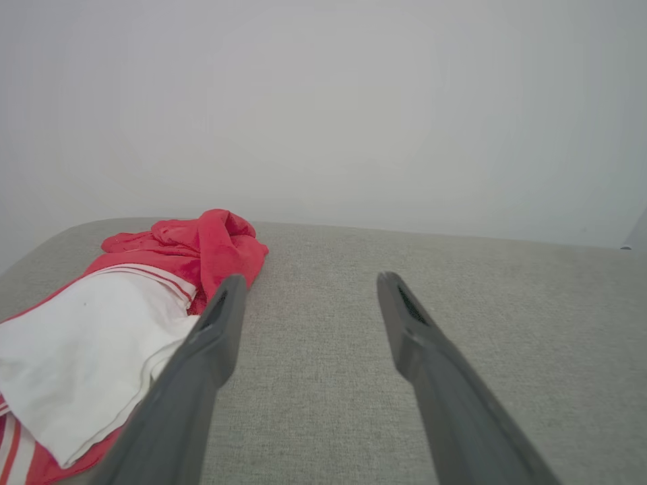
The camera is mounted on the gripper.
Distance of the point at (324,197) from the lens, in millimeters? Use a full sentence.
=> The point at (324,197) lies at roughly 609 millimeters from the camera.
For this photo, is the point at (370,220) or the point at (594,279) closer to the camera? Use a full sentence.
=> Of the point at (370,220) and the point at (594,279), the one in front from the camera's view is the point at (594,279).
At what distance from the camera does the point at (417,444) appear, in millimeters? Use a full sentence.
=> The point at (417,444) has a depth from the camera of 216 millimeters.
Say how far the point at (324,197) is from the point at (236,94). (in millimeters) Use a full sentence.
=> The point at (236,94) lies at a distance from the point at (324,197) of about 227 millimeters.
Of the point at (557,164) and the point at (199,378), which lies nearer to the camera? Use a full sentence.
=> For the point at (557,164) versus the point at (199,378), closer to the camera is the point at (199,378).
Compute the norm of the vector from the point at (417,444) to the point at (199,378). (in millimeters) Use a full sentence.
=> The distance of the point at (417,444) from the point at (199,378) is about 194 millimeters.
